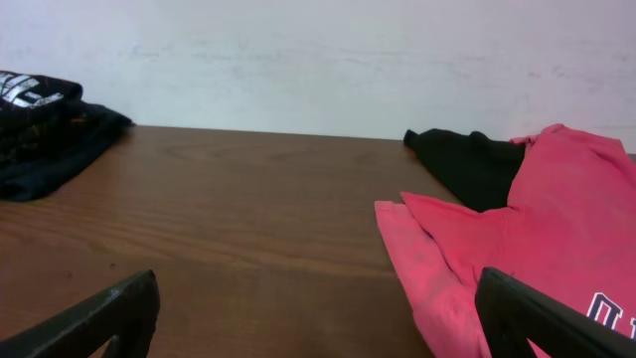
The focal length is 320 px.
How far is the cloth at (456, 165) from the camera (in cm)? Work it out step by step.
Real span ≈ 14.4 cm
Endpoints: (417, 155), (512, 180)
Span in pixels = sqrt((512 - 417)^2 + (180 - 155)^2) = 98 px
Depth = focal length * real span / span in pixels = 320 * 14.4 / 98 = 47.0 cm
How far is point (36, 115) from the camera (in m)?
0.443
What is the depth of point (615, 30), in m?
0.473
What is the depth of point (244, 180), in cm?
47.8
